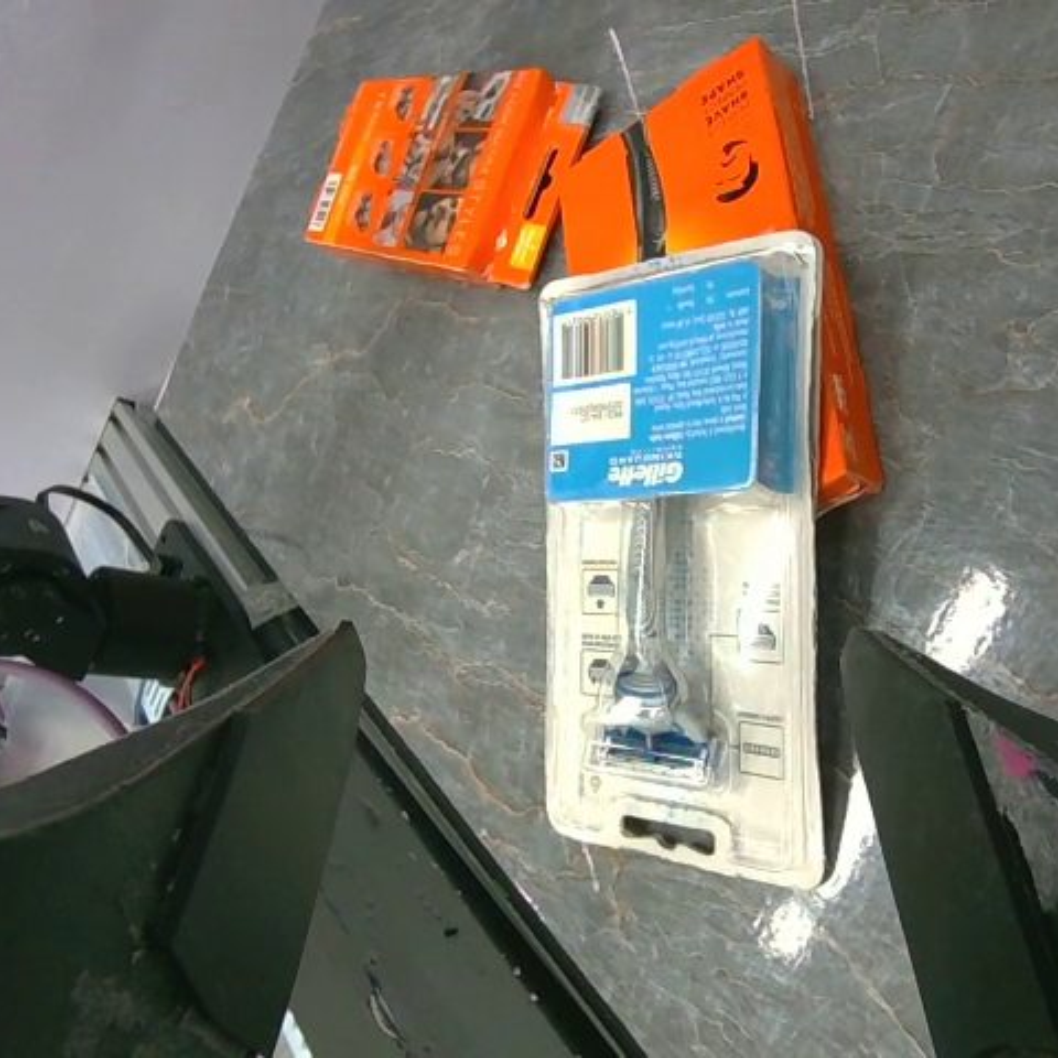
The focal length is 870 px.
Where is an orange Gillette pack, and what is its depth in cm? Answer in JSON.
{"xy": [448, 166], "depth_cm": 42.2}
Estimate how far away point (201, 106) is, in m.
0.662
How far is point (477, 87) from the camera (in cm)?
42.2
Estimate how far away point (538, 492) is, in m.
0.368
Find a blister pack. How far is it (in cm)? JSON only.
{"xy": [677, 358], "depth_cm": 26.6}
